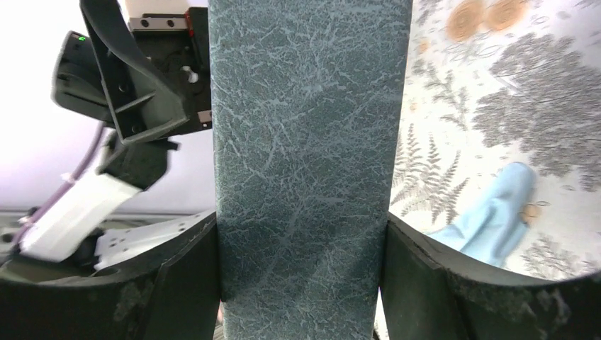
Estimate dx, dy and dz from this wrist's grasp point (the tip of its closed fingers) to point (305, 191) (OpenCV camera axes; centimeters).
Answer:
(0.1, -1.2, -4.3)

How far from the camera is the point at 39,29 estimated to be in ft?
1.769

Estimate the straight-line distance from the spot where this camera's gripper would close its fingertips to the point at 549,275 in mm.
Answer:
191

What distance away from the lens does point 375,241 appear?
0.361ft

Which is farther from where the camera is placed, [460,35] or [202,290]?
[460,35]

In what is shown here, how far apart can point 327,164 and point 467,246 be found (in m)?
0.209

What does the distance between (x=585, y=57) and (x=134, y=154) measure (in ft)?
1.300

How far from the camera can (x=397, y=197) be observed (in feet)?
1.169

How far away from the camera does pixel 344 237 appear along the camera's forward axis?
10.9 centimetres

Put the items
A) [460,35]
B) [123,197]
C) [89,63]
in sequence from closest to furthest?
[89,63] → [460,35] → [123,197]

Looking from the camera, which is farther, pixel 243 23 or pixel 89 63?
pixel 89 63

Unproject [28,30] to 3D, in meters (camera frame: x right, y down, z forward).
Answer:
(-0.485, -0.253, 0.536)

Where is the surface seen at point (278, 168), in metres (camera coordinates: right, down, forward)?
(-0.008, -0.002, 0.105)

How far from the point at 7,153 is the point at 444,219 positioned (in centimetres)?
87.2

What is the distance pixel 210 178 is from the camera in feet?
2.628

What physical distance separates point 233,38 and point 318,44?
0.087 ft

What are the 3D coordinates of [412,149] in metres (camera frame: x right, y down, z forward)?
(0.122, -0.026, 0.340)

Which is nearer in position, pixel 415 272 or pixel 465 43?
pixel 415 272

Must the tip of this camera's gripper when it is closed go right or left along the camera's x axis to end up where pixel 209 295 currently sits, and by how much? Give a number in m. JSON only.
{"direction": "left", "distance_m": 0.030}

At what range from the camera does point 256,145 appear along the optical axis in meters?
0.104

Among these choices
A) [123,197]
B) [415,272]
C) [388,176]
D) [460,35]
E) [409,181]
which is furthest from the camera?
[123,197]

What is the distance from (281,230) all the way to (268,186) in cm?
1.6

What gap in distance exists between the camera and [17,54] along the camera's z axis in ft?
1.833

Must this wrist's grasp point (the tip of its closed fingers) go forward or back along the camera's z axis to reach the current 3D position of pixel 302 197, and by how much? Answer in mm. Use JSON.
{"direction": "back", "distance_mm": 43}

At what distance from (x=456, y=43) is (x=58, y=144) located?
80.2cm

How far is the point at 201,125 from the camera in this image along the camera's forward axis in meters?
0.256

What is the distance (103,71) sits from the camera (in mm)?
207
